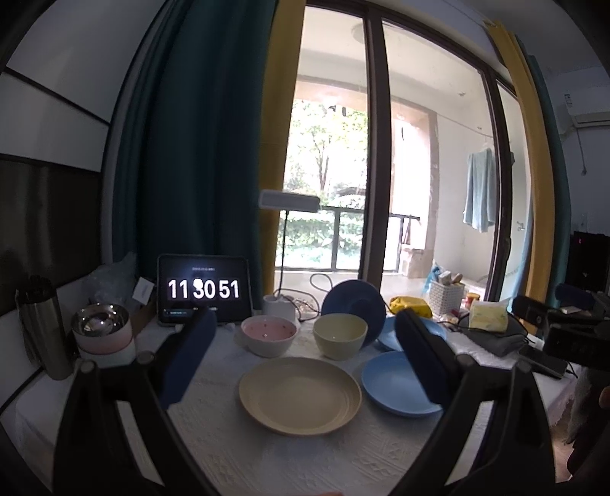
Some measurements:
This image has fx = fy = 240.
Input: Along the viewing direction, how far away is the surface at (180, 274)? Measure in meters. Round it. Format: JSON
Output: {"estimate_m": 0.53}
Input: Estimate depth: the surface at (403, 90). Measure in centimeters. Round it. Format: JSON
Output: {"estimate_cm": 193}
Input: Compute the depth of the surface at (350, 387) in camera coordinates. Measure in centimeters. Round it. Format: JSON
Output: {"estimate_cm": 34}
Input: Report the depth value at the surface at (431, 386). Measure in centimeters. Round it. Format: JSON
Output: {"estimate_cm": 7}
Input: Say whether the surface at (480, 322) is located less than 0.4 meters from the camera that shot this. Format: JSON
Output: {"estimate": false}
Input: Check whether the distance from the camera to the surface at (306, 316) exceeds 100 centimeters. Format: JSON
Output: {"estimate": false}
